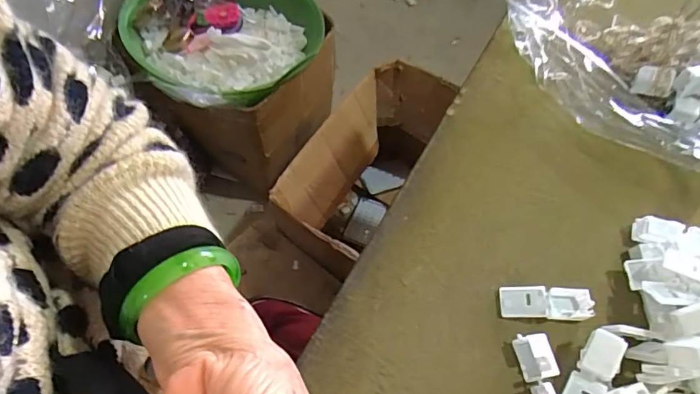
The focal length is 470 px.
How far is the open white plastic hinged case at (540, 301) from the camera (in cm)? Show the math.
Edge pixels: (498, 301), (595, 305)
True size ≈ 6.2 cm
Size in the image = √((595 − 498)² + (305 − 301)²) = 97 px
Depth = focal length × true size ÷ size in the image = 470 × 6.2 ÷ 97 = 30.0 cm
